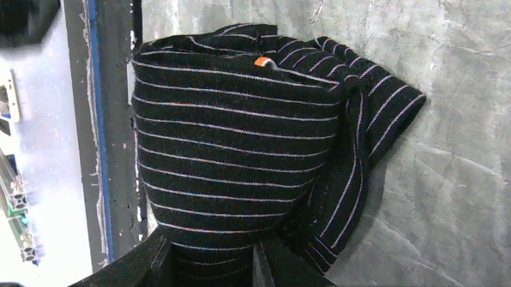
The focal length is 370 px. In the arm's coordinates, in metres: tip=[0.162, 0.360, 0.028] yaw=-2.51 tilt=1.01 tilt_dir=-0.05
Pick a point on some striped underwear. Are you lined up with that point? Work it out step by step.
Striped underwear: at (273, 116)
Where the gripper would land, going straight down: (256, 209)
Offset right in the image: about 0.042 m
Offset up in the image: about 0.049 m
Image right, in the arm's axes = (cos(yaw), sin(yaw)) = (cos(-2.51), sin(-2.51)) = (-0.807, -0.590)
Image up, in the arm's axes = (-sin(yaw), cos(yaw)) = (0.590, -0.807)
Move = offset right * image right + offset up * image up = 0.042 * (-0.807, -0.590) + 0.049 * (0.590, -0.807) = (-0.005, -0.064) m
Target = tip + move = (0.162, 0.360) + (-0.005, -0.064) = (0.157, 0.296) m
Length of the move = sqrt((-0.005)^2 + (-0.064)^2) = 0.064 m
Lined up (within 0.02 m)? 0.064 >= 0.02, so no
